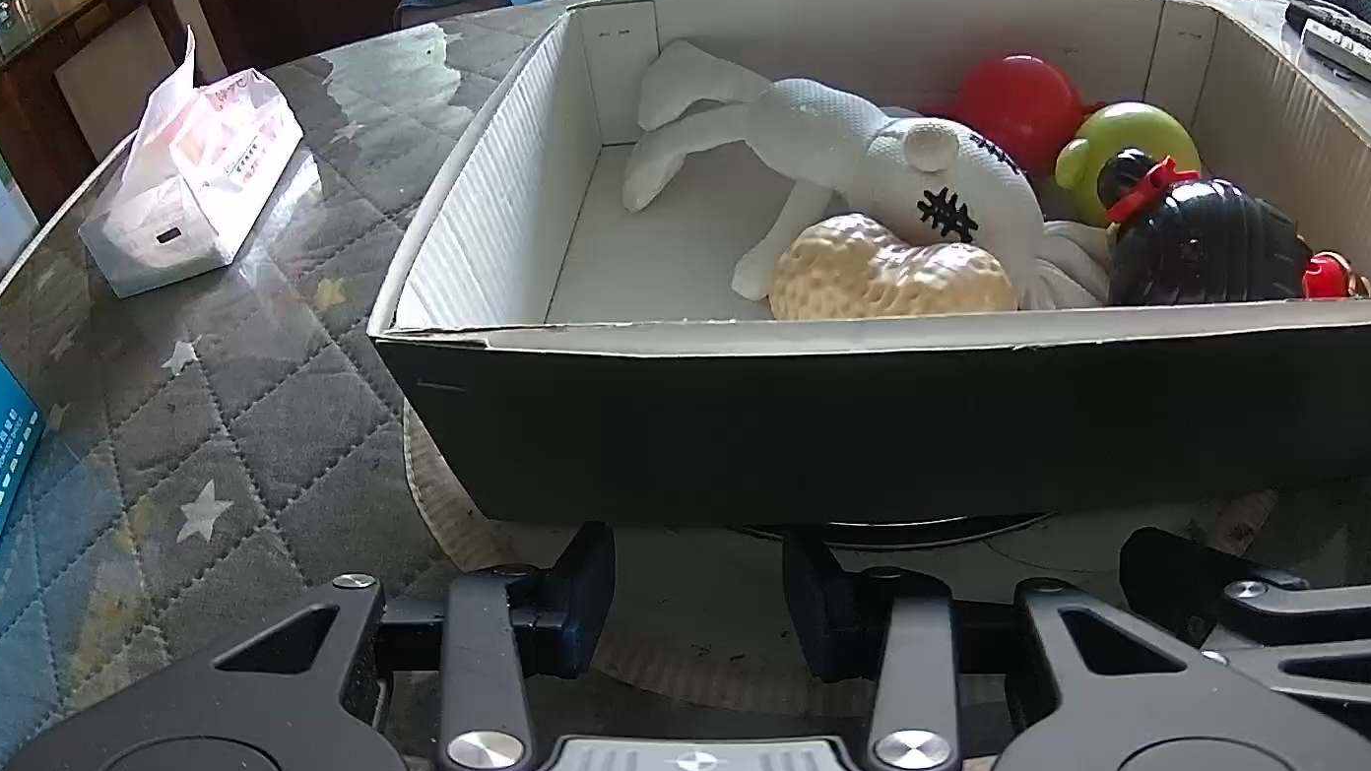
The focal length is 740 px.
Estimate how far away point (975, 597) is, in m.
0.16
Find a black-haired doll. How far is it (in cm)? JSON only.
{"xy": [1199, 248], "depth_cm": 14.7}
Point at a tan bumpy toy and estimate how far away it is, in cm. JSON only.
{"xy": [883, 278], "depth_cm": 17.9}
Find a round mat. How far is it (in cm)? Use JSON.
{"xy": [696, 617], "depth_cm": 16.7}
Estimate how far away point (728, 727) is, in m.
0.15
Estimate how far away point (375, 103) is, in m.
0.41
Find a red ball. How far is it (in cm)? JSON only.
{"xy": [1016, 100], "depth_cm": 23.0}
